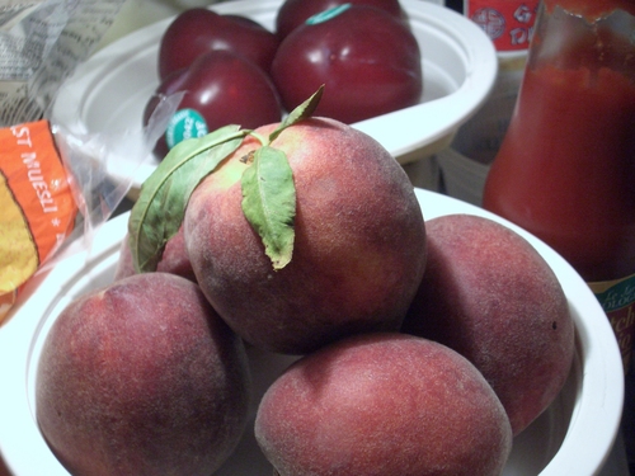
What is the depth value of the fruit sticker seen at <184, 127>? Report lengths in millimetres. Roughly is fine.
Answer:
Roughly 461 mm
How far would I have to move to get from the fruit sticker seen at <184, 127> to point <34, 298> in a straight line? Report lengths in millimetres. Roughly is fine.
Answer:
Roughly 126 mm
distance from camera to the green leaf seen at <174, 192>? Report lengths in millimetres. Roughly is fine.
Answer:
Roughly 307 mm
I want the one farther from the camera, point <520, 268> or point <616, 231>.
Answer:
Point <616, 231>
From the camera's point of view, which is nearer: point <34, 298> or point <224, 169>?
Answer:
Point <224, 169>
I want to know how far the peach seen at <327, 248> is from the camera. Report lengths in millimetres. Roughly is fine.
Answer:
Roughly 282 mm
